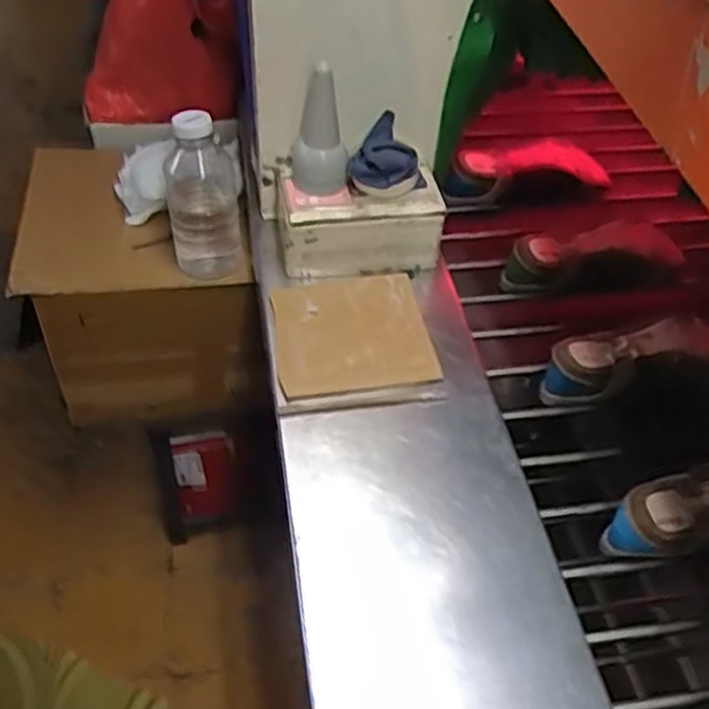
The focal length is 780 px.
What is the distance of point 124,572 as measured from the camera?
1.64 m

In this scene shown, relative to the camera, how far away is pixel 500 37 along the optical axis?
931 millimetres

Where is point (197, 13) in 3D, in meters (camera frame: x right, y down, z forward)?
(-0.239, -0.521, 1.174)

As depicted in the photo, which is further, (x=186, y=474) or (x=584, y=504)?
(x=186, y=474)

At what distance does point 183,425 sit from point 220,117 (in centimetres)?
54.1

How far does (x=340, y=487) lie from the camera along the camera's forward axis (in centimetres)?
78.2

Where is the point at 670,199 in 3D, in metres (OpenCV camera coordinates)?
(0.497, -0.244, 1.229)

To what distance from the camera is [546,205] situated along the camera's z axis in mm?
1252

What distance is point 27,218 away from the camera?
115.6 centimetres

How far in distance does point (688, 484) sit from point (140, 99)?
3.525 feet

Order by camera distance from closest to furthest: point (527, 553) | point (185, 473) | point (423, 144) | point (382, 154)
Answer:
point (527, 553), point (382, 154), point (423, 144), point (185, 473)

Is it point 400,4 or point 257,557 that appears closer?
point 400,4

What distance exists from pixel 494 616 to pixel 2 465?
1.37 m

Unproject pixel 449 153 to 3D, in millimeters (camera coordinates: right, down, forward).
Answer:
(131, -277, 1073)

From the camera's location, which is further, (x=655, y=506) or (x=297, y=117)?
(x=297, y=117)

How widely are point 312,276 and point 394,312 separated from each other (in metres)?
0.13

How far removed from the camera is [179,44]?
3.962 ft

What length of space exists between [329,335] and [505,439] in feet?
0.75

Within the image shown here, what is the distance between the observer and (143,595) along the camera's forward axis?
1.63m

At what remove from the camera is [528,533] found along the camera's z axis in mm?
757

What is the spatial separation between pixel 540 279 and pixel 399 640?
53.3cm

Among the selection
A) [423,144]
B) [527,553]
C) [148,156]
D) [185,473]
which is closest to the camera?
[527,553]

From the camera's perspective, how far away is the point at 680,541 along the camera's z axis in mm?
771
